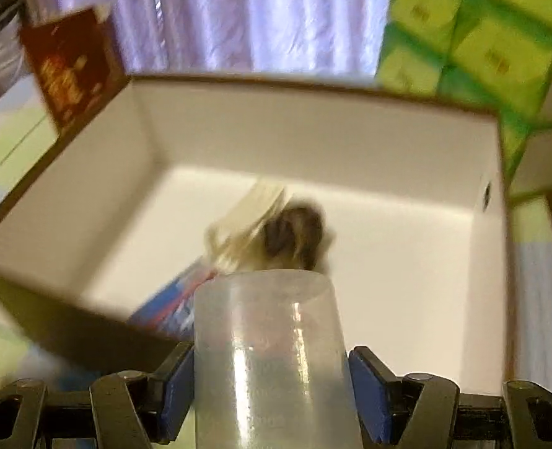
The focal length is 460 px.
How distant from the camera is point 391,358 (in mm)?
323

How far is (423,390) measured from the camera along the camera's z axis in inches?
3.46

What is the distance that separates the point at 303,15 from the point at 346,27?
13.6 cm

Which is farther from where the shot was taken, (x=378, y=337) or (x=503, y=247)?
(x=378, y=337)

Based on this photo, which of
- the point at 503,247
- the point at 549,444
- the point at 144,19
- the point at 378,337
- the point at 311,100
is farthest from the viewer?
the point at 144,19

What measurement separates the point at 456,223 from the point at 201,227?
238mm

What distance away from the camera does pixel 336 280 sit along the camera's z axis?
1.235 ft

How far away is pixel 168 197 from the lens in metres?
0.465

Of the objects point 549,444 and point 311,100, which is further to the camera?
point 311,100

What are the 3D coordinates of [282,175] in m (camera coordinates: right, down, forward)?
(0.006, -0.048, 0.461)

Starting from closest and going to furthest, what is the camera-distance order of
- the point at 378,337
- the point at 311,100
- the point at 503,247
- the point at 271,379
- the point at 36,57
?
the point at 271,379
the point at 503,247
the point at 378,337
the point at 311,100
the point at 36,57

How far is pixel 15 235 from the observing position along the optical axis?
31.5cm

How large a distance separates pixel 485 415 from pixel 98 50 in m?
0.529

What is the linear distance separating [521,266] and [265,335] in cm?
33.3

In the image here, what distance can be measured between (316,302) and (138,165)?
0.379 meters

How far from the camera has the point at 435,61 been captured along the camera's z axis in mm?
464

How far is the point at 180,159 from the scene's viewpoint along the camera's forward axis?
48.9 cm

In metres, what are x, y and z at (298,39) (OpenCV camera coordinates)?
(0.074, -0.592, 1.401)

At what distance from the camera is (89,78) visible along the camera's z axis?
50.3cm

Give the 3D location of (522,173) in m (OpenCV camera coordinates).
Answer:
(0.234, -0.050, 0.395)

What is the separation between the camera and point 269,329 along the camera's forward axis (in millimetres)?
125

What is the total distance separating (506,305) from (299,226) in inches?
6.69

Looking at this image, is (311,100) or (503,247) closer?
(503,247)
